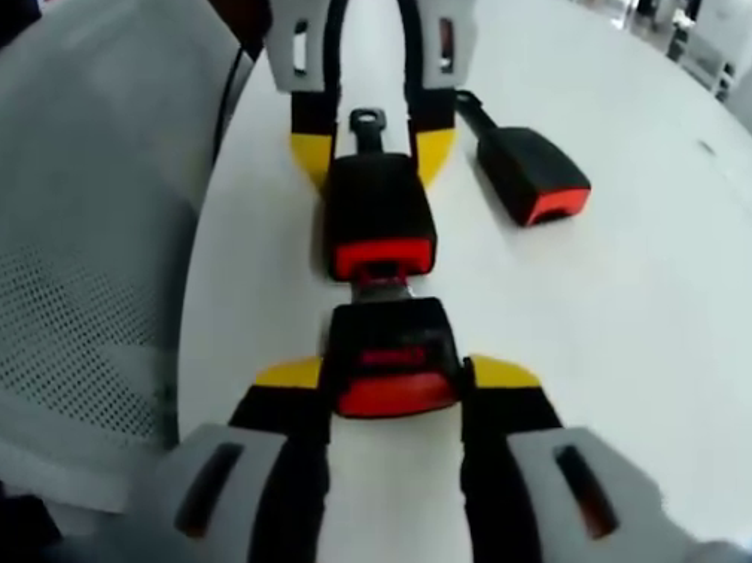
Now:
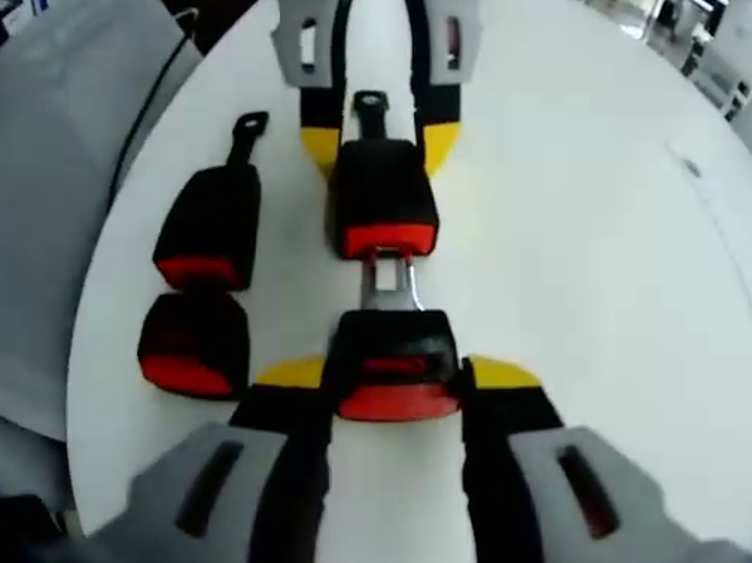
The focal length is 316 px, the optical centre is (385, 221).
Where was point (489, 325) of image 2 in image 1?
[624, 274]
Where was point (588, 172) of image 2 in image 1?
[642, 155]
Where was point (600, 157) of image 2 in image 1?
[645, 143]
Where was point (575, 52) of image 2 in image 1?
[593, 53]
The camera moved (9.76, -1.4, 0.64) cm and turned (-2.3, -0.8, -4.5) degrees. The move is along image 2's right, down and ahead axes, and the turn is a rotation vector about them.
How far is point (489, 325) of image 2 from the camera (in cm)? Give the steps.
In image 1: (624, 274)
Lens distortion: too large to triangulate
Depth by eye ~ 14.9 cm
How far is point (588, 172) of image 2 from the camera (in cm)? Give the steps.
In image 1: (642, 155)
Lens distortion: too large to triangulate
Depth by eye ~ 22.5 cm
